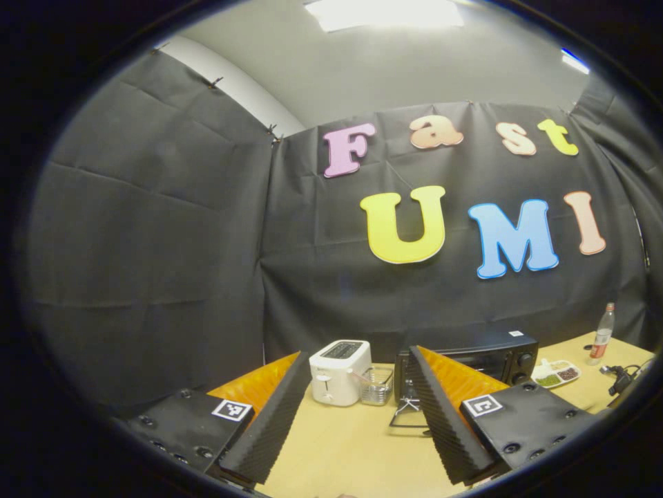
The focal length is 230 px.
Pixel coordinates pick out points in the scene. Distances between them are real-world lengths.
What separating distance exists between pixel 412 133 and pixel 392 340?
1086 millimetres

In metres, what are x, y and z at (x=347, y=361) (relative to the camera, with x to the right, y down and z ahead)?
(0.033, 0.321, 0.491)

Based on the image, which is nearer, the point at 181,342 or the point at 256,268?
the point at 181,342

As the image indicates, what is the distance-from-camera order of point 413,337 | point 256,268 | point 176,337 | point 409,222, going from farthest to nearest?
point 256,268 > point 409,222 > point 413,337 > point 176,337

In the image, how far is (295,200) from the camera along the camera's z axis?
108.7cm

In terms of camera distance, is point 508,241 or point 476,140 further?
point 476,140

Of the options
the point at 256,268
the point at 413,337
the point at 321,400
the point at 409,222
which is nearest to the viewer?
the point at 321,400

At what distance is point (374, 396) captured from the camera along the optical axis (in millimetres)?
466

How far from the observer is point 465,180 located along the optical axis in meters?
0.757

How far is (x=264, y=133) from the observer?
4.147 ft

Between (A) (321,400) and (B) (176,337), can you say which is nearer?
(A) (321,400)

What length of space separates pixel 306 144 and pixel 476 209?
101.5 cm

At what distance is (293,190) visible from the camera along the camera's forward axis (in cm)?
111.4

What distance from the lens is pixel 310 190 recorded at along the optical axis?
1.067m

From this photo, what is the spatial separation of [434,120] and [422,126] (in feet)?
0.293

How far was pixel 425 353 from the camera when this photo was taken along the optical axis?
12.7 cm

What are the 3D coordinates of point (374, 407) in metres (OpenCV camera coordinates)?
(0.106, 0.495, 0.454)

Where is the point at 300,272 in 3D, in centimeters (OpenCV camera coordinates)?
(-13.7, 11.9, 96.3)

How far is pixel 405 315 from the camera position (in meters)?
0.748

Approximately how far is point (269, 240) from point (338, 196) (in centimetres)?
41.9

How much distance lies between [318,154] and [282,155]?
0.903 feet

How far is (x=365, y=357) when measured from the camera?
1.873 feet

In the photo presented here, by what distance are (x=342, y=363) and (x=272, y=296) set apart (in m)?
0.586
